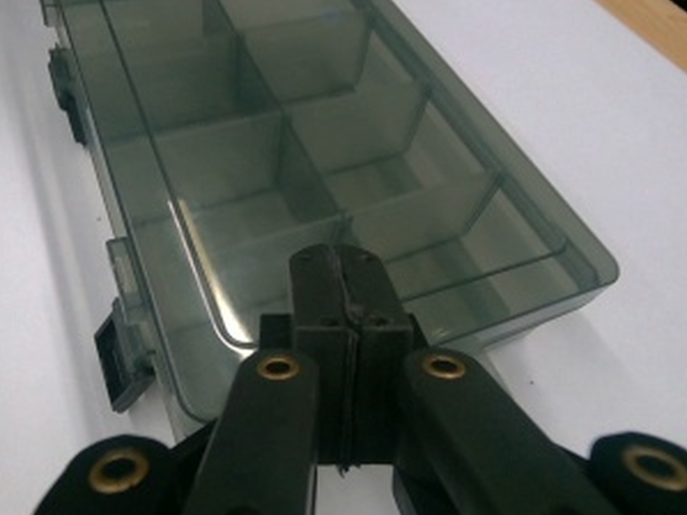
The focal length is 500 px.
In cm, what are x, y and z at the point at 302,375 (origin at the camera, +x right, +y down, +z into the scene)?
(-0.6, 1.7, 7.1)

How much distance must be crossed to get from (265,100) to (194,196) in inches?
1.82

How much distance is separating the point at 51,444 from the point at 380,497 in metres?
0.10

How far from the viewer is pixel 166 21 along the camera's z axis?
0.731 ft

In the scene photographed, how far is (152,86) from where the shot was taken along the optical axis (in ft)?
0.64

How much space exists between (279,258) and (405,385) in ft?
0.25

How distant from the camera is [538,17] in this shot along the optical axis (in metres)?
0.32

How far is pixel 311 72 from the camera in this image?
9.05 inches

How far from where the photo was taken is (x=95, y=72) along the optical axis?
16.6cm

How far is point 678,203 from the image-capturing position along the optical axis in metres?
0.25

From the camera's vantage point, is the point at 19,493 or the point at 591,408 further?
the point at 591,408

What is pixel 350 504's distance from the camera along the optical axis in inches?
5.88

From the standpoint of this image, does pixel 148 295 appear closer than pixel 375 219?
Yes

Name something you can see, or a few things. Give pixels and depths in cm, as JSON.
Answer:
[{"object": "box", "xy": [286, 141], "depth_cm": 18.0}]

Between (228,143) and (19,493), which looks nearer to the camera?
(19,493)

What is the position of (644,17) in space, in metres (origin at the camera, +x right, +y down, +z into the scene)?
(0.213, -0.172, 0.380)

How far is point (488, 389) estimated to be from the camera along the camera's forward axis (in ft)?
0.23

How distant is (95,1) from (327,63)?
10.3cm
